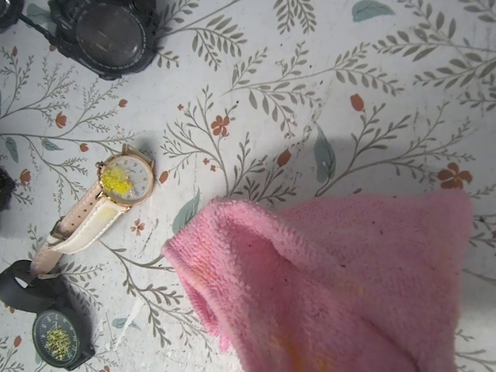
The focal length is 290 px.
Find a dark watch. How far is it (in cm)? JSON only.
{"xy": [59, 333], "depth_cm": 20.5}
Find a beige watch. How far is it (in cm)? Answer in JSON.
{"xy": [123, 185], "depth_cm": 18.7}
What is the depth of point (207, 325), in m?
0.173
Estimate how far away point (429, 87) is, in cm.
15.6
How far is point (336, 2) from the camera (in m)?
0.171
